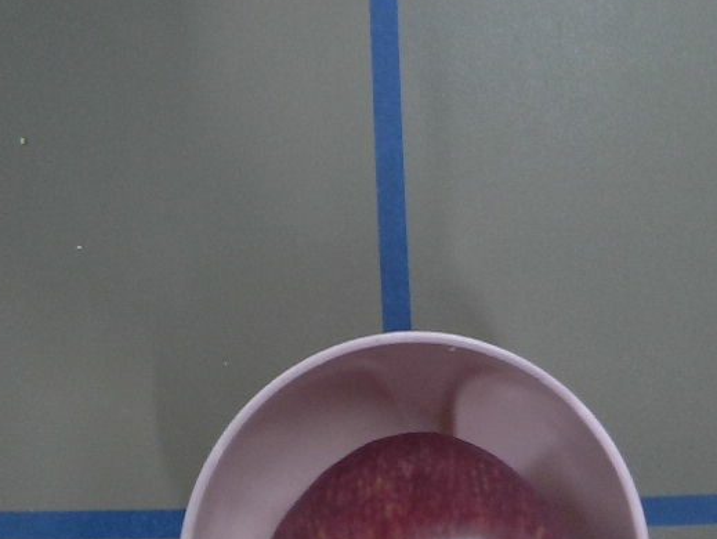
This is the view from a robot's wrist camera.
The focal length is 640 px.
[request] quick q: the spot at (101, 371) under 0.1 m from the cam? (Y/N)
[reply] N
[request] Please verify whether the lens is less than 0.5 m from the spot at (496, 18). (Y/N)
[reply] Y
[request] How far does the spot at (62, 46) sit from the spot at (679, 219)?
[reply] 0.230 m
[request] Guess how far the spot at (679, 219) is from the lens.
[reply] 0.224 m
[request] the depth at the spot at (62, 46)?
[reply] 0.233 m
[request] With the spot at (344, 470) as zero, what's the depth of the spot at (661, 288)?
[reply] 0.047 m
